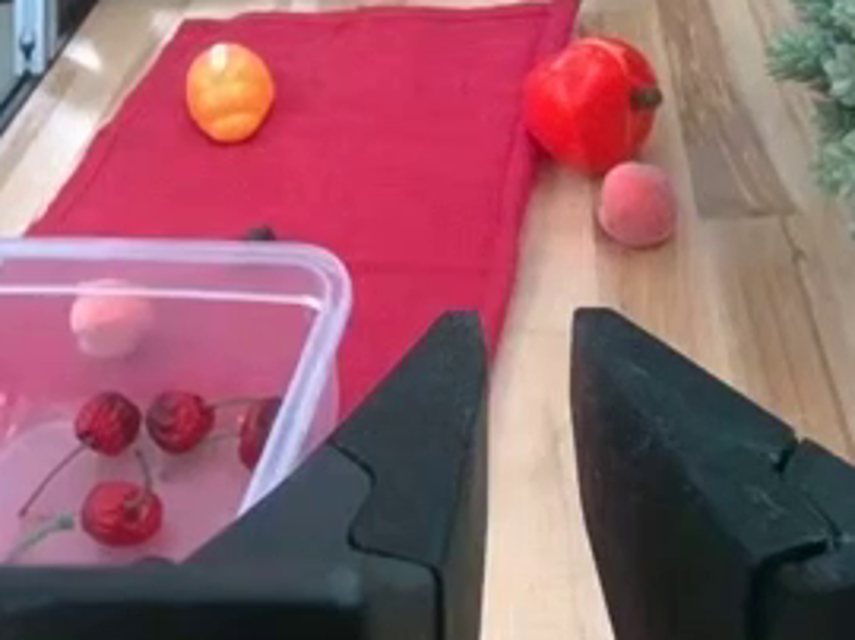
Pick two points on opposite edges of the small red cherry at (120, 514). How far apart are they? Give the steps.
True size ~ 2.6 cm
Endpoints: (80, 514), (163, 514)
Size in the image = 163 - 80 = 83 px
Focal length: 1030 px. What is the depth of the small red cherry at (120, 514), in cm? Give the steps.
Distance from the camera = focal length * true size / size in the image = 1030 * 2.6 / 83 = 32.3 cm
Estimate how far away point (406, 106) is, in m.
0.529
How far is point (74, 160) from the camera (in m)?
0.538
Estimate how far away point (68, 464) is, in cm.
36.5
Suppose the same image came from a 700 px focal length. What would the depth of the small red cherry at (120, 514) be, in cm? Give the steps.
Distance from the camera = focal length * true size / size in the image = 700 * 2.6 / 83 = 21.9 cm
